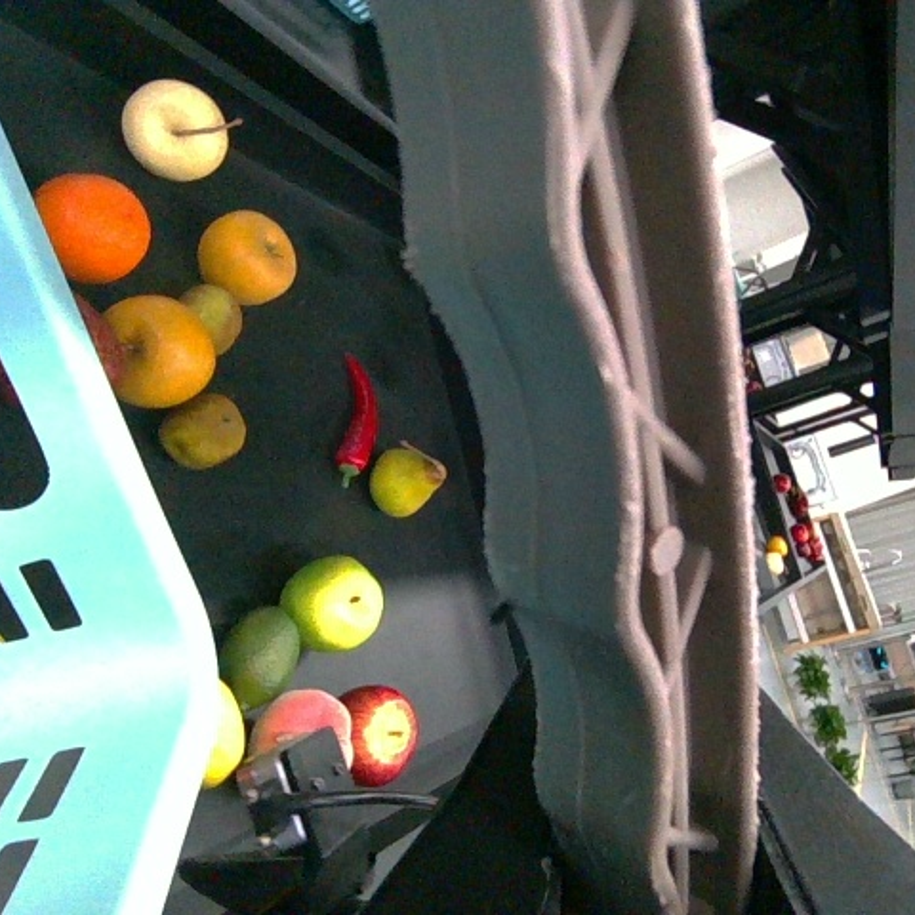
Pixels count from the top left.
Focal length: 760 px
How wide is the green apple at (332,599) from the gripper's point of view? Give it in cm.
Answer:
Around 7.6 centimeters.
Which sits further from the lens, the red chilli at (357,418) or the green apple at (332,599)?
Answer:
The red chilli.
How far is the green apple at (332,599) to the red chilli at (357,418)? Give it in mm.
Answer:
Around 242 millimeters.
